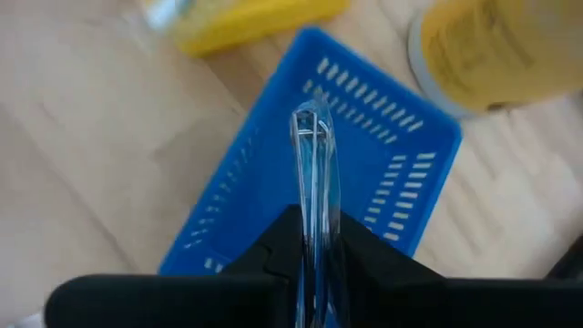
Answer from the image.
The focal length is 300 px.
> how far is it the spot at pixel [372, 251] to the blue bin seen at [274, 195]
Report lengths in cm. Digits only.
13.3
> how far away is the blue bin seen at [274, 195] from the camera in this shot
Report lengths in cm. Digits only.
20.0
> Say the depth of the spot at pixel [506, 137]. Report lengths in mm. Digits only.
252
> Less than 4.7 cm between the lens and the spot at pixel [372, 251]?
no
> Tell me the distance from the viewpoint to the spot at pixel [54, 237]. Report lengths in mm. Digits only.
173
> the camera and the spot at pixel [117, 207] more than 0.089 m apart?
yes
